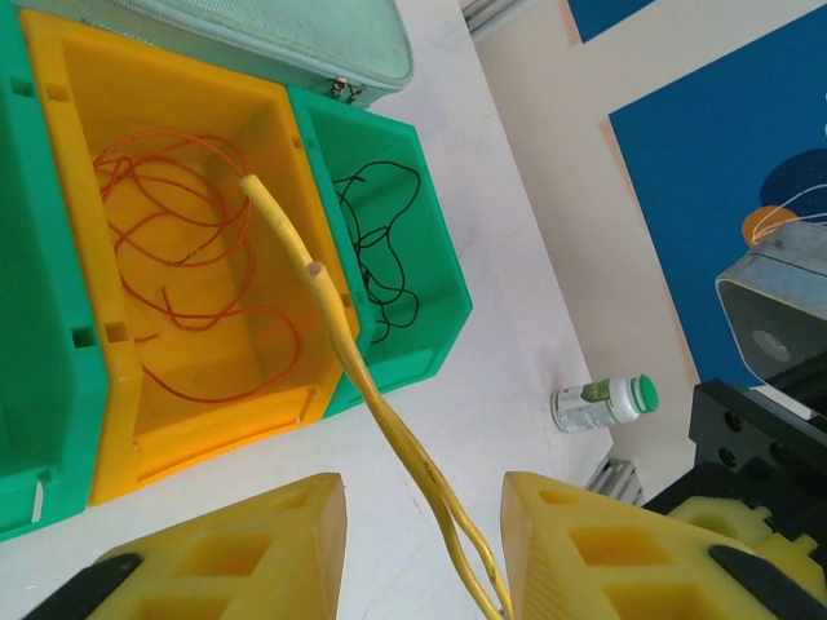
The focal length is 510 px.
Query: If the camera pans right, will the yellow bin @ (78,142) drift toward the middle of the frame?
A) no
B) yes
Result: A)
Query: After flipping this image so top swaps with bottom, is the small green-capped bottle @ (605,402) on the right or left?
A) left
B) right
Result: B)
